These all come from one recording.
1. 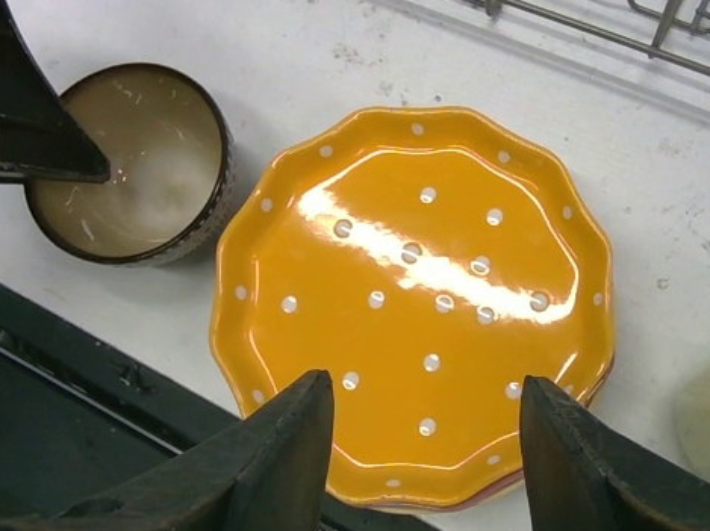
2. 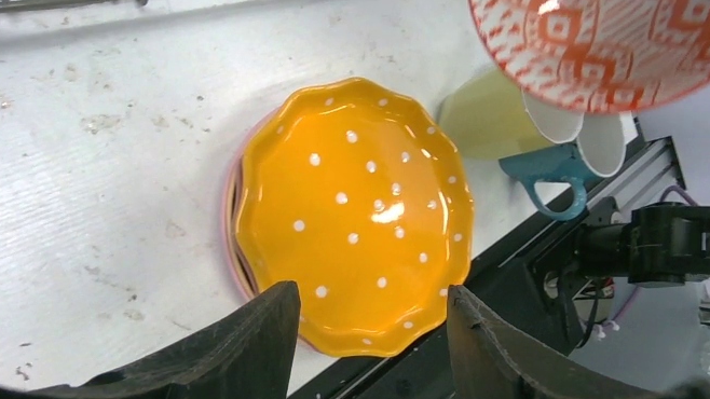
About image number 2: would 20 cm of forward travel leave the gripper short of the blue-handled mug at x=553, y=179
Yes
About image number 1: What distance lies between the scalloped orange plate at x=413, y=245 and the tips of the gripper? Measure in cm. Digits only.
19.0
